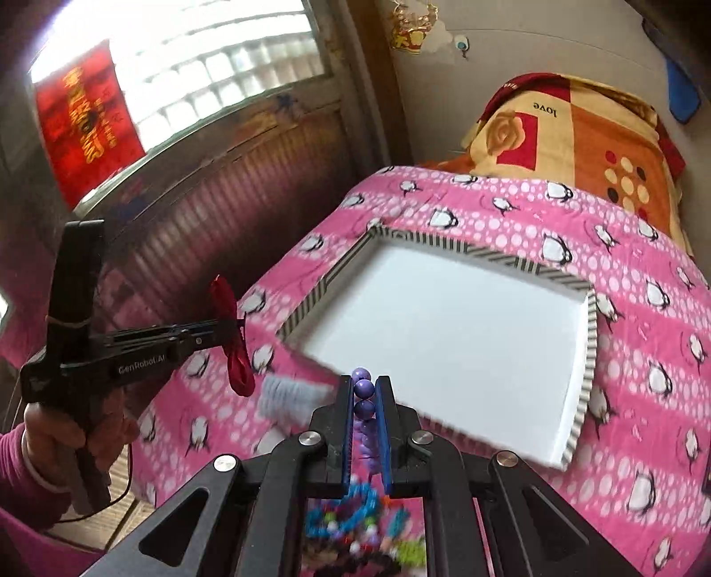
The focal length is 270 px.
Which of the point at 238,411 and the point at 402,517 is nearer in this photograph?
the point at 402,517

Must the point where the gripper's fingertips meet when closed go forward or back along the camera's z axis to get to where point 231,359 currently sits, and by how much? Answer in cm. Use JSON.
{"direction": "forward", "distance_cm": 6.8}

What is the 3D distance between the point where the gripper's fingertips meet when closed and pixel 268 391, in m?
0.17

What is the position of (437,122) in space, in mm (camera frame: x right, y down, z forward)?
(240, -577, 649)

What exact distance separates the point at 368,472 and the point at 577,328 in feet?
0.93

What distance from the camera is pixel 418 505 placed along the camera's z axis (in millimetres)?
193

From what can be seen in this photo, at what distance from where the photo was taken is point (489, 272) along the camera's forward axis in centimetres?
33.4

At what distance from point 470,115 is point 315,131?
43.3 cm

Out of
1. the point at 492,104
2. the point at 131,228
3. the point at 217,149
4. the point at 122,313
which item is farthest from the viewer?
the point at 492,104

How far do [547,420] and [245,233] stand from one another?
1.946ft

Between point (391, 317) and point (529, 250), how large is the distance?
23.6cm

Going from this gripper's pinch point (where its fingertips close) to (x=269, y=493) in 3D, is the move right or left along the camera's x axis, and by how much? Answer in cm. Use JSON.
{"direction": "left", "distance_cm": 2.3}

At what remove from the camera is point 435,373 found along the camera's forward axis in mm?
270

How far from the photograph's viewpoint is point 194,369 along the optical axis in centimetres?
34.8

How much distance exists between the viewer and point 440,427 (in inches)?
8.43

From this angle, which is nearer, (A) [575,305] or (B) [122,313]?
(A) [575,305]

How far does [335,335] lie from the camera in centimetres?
33.2

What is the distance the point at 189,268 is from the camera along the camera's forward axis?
1.457 feet

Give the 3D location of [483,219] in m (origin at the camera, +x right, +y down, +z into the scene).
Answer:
(0.204, -0.155, 0.394)

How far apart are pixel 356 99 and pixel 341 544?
2.902 feet

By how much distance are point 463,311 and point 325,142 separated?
0.54 meters

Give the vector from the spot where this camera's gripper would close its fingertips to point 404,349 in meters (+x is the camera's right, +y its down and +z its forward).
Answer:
(0.049, 0.002, 0.167)

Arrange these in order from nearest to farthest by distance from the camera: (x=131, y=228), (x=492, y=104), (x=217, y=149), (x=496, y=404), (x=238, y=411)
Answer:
(x=496, y=404) → (x=238, y=411) → (x=131, y=228) → (x=217, y=149) → (x=492, y=104)

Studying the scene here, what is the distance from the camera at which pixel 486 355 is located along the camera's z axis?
10.47 inches

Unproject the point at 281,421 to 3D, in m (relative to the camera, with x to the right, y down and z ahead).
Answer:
(-0.077, 0.107, 0.255)

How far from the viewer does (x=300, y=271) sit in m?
0.42

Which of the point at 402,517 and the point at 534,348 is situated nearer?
the point at 402,517
